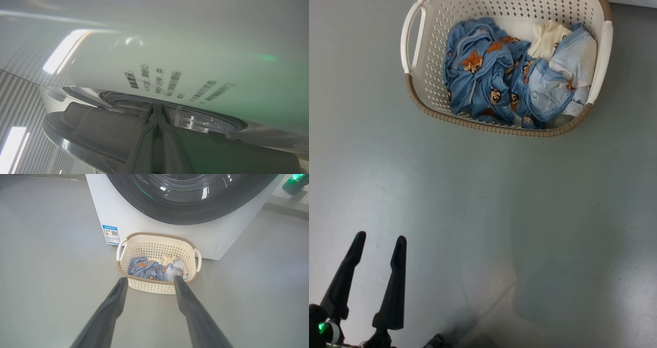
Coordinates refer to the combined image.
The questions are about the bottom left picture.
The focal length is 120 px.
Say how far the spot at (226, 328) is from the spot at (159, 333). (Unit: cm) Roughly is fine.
24 cm
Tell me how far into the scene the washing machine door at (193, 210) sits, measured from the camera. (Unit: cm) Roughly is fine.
36 cm
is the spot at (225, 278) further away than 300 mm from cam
Yes
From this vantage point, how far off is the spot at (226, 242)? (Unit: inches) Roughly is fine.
19 in
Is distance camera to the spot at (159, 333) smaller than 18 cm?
No
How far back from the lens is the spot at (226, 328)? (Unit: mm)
414 mm
